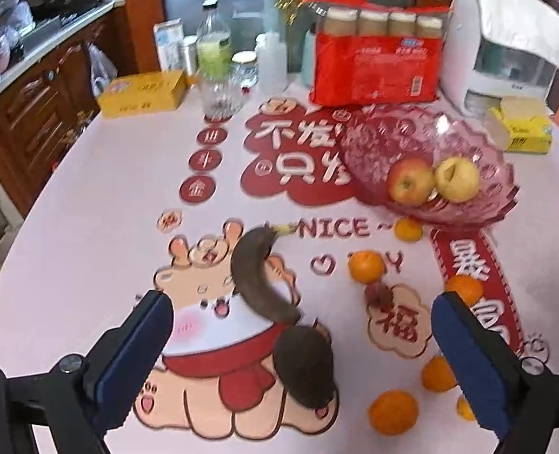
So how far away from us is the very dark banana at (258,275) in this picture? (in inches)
13.9
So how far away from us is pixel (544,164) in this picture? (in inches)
20.1
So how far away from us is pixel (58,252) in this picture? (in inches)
15.7
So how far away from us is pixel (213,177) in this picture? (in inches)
19.4
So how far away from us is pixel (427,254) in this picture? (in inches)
15.4
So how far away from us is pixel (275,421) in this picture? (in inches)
10.8
